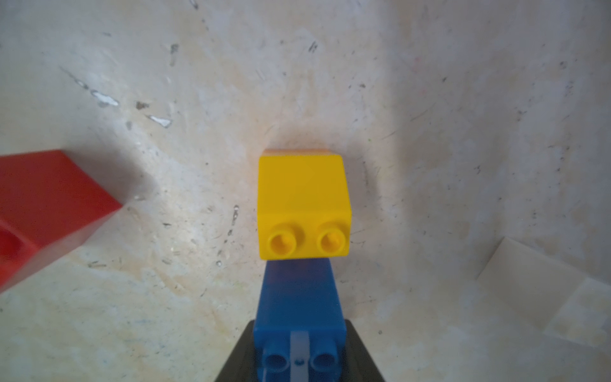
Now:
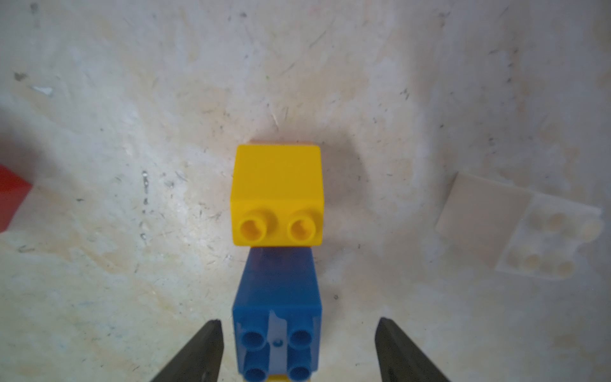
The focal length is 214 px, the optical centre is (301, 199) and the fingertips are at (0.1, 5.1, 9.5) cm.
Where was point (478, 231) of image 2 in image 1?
[526, 296]
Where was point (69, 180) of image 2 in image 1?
[161, 205]
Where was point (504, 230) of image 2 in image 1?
[554, 302]
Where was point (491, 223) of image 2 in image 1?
[540, 292]
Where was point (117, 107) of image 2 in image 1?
[227, 146]
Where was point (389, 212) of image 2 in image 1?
[441, 263]
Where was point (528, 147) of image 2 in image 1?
[561, 223]
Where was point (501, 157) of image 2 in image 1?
[539, 228]
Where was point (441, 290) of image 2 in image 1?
[469, 332]
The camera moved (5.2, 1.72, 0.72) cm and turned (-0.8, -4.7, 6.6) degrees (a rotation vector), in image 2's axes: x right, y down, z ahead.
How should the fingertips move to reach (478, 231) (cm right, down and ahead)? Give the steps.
In image 1: (526, 296)
Lens distortion: small
With the camera's turn undone = (526, 296) rotated by (0.8, 4.7, -6.6) degrees = (576, 272)
Shift in x = 576 - 478 = 98 px
Pixels from centre = 576 - 301 = 275 px
Depth = (focal length * move right - pixels from centre * move ahead) / shift = (214 * 5.2 - 275 * 0.72) / 98 = (1112.8 - 198) / 98 = 914.8 / 98 = 9.3 cm
Right of the camera = (x - centre x) * depth / focal length = (478 - 301) * 9.3 / 214 = 7.7 cm
Down from the camera = (y - centre y) * depth / focal length = (231 - 199) * 9.3 / 214 = 1.4 cm
Offset = (right, down, depth) - fingertips = (7.7, 1.4, 9.3) - (0.1, 5.1, 9.5) = (7.6, -3.7, -0.2) cm
Between the fingers? no
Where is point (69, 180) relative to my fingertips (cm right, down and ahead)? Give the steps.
In image 1: (161, 205)
Lens distortion: small
With the camera's turn undone = (161, 205) rotated by (0.8, 4.7, -6.6) degrees = (186, 216)
Shift in x = 186 - 69 = 117 px
Pixels from centre = 186 - 301 = -115 px
Depth = (focal length * move right - pixels from centre * move ahead) / shift = (214 * 5.2 - (-115) * 0.72) / 117 = (1112.8 - (-82.8)) / 117 = 1195.6 / 117 = 10.2 cm
Right of the camera = (x - centre x) * depth / focal length = (69 - 301) * 10.2 / 214 = -11.1 cm
Down from the camera = (y - centre y) * depth / focal length = (180 - 199) * 10.2 / 214 = -0.9 cm
Offset = (right, down, depth) - fingertips = (-11.1, -0.9, 10.2) - (0.1, 5.1, 9.5) = (-11.2, -6.0, 0.7) cm
Between the fingers? no
